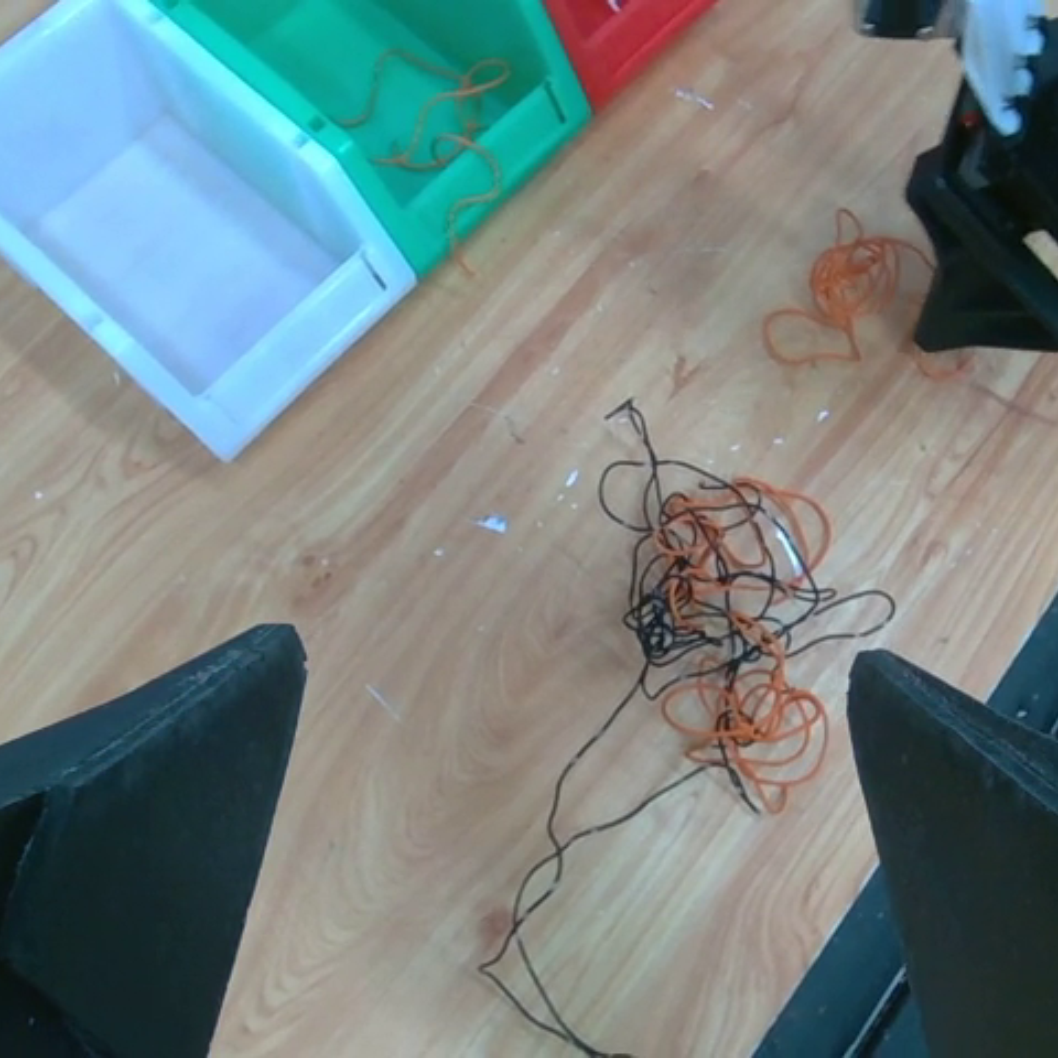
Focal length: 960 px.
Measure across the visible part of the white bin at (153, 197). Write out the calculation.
True span ≈ 12.1 cm
Edges: (58, 305), (259, 95)
Span in pixels = √((259 - 58)² + (305 - 95)²) = 291 px
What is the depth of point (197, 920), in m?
0.111
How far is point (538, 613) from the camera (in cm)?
42.9
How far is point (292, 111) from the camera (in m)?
0.395
